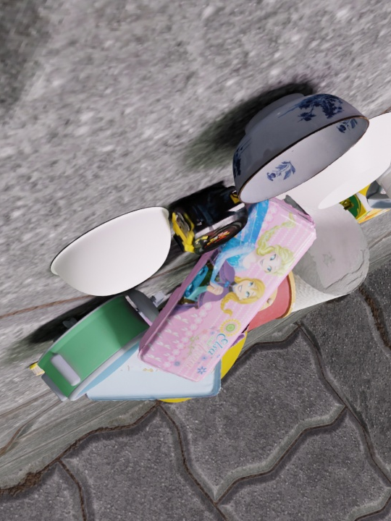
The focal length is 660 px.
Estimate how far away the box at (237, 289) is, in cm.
71.9
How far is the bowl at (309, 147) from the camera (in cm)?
50.4
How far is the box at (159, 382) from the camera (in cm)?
93.8
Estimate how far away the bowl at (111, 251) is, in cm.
57.2
